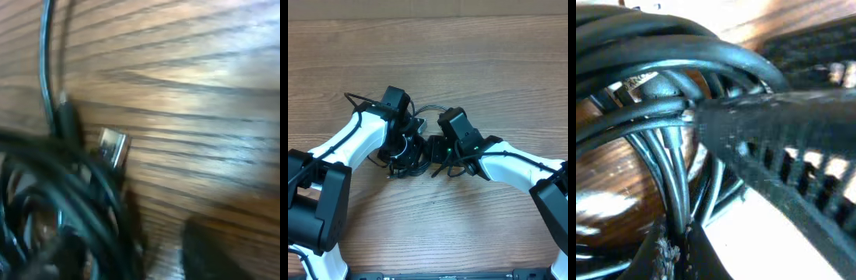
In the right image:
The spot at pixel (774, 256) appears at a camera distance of 16.1 centimeters.
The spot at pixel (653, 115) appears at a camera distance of 8.6 centimeters.
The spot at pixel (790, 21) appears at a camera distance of 10.1 centimeters.
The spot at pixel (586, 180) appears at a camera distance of 8.6 centimeters.
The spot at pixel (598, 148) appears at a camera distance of 8.4 centimeters.
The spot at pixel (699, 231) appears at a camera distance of 8.0 centimeters.
